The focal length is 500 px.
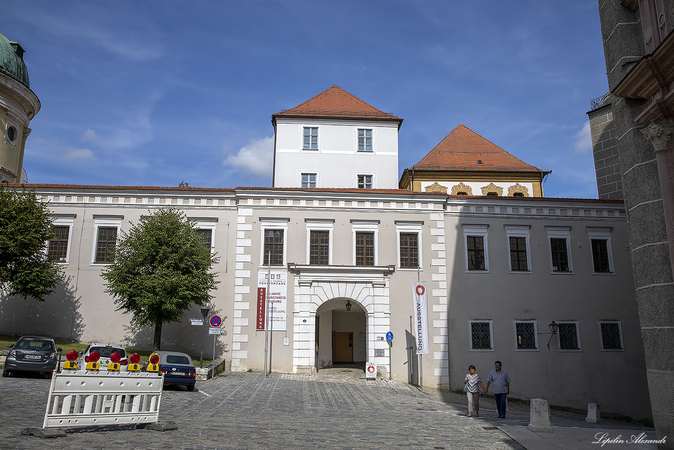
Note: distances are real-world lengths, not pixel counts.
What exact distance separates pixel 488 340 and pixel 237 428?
60.0 feet

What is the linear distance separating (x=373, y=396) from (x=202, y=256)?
10.4 m

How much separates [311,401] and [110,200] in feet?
55.3

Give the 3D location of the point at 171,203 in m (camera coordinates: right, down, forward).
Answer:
(-8.98, -1.18, 26.98)

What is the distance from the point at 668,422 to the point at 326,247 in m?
18.4

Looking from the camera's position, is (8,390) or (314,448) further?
(8,390)

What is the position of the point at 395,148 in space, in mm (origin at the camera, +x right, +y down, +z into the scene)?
(3966, -5111, 33375)

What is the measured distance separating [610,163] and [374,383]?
21793mm

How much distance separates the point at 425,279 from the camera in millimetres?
26656

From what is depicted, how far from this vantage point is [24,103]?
32.5 meters

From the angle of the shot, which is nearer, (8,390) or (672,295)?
(672,295)

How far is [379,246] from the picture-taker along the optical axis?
87.9 feet

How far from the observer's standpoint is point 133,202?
27.0m

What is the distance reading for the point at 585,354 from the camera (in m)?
26.7

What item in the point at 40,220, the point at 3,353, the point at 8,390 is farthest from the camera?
the point at 40,220

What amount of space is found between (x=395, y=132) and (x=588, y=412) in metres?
20.8

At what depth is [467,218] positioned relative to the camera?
2791 centimetres

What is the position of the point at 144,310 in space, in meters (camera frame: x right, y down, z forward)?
(-9.02, 4.01, 23.30)

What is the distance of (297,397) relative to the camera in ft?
58.2

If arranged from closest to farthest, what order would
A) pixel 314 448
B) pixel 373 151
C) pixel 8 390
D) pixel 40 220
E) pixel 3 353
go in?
pixel 314 448
pixel 8 390
pixel 3 353
pixel 40 220
pixel 373 151

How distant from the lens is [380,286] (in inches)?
1026

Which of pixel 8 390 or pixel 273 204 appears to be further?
pixel 273 204

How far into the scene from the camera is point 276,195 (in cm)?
2692
